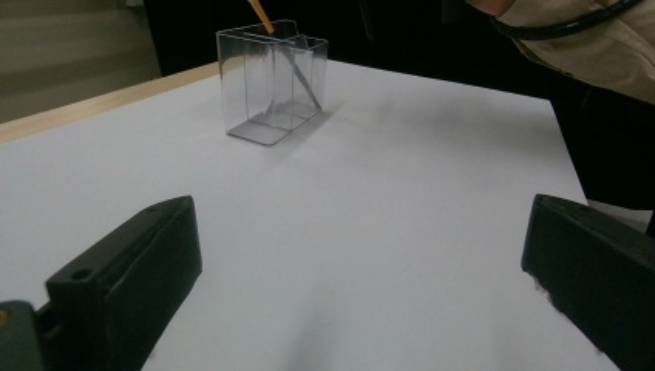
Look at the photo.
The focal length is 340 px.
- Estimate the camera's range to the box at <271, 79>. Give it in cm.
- 30.7 cm
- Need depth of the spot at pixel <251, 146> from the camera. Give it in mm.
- 339 mm
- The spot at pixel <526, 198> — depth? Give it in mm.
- 302 mm
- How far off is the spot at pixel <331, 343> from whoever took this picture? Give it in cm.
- 17.1 cm
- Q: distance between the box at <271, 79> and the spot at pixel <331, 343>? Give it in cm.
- 23.1 cm
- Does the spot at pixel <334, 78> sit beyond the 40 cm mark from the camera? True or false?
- true
